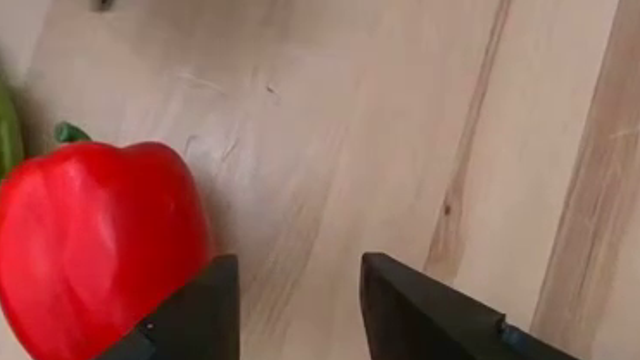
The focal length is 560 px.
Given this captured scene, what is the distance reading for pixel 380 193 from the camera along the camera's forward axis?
24.0cm

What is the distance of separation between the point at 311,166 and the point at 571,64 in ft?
0.39

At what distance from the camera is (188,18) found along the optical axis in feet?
0.78

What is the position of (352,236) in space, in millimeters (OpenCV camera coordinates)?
(13, 24, 238)

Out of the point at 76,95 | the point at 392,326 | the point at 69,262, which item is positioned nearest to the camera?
the point at 392,326

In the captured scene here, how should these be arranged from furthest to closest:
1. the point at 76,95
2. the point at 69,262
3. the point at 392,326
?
the point at 76,95, the point at 69,262, the point at 392,326

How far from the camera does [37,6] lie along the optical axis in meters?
0.23

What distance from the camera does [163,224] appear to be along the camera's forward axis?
17.2cm

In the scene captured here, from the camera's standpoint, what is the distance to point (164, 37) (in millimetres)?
238

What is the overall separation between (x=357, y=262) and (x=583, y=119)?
0.11 meters

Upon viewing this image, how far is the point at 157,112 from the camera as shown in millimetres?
235

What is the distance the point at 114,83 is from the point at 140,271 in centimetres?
10.4

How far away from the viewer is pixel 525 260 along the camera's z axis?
0.796 feet

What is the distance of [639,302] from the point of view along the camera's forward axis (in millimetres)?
245

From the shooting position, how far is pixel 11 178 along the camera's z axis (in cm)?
17.3

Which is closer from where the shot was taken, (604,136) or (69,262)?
(69,262)

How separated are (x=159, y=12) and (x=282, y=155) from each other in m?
0.08

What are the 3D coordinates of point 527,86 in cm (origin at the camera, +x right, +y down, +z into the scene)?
(8.5, -3.9, 24.8)

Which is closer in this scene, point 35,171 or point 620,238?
point 35,171

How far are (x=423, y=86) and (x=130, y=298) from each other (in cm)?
14.9

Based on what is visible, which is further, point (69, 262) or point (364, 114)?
point (364, 114)

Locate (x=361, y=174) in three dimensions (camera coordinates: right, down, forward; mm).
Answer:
(16, -2, 240)

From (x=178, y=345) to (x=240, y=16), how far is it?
0.20 m
